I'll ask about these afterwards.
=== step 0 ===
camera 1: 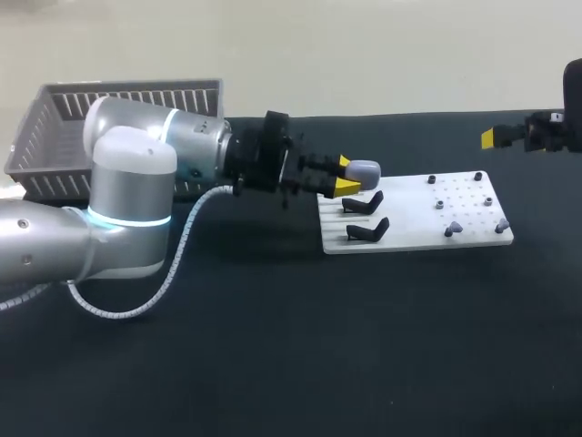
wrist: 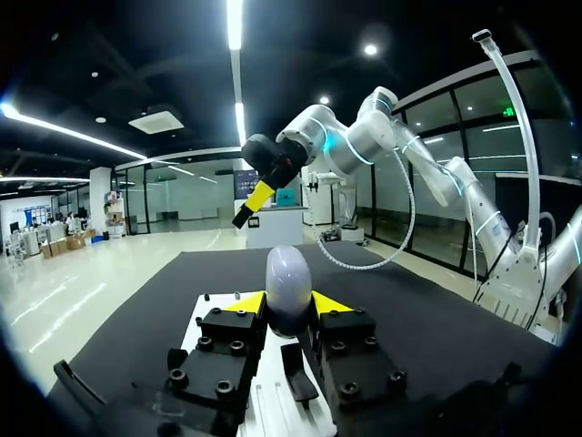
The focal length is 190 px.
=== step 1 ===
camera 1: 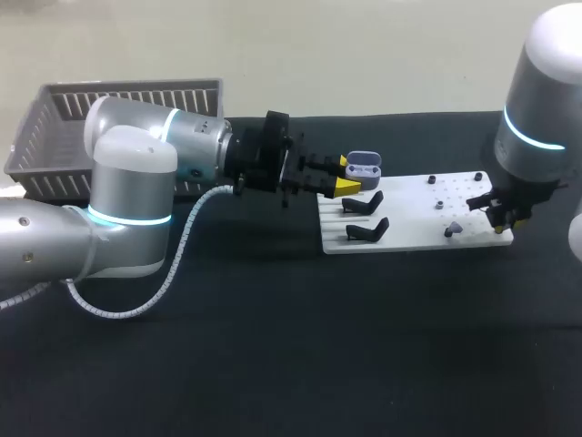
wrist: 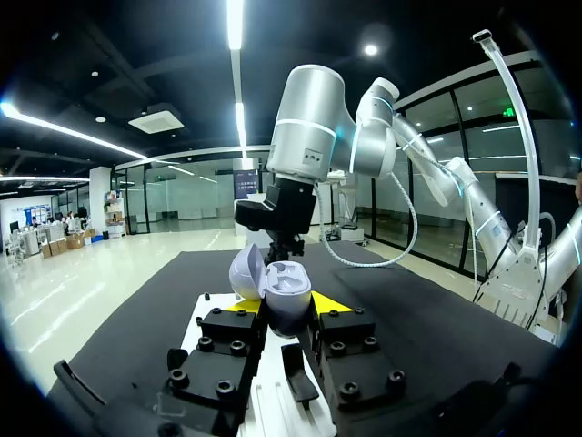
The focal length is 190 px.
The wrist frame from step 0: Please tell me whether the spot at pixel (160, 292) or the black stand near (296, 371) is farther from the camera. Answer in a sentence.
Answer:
The spot at pixel (160, 292), it's more distant.
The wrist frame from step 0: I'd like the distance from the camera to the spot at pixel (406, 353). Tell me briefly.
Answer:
About 165 mm.
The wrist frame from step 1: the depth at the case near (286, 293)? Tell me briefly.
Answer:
Estimated at 94 mm.
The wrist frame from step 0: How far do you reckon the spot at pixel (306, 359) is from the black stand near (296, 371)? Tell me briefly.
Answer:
44 mm
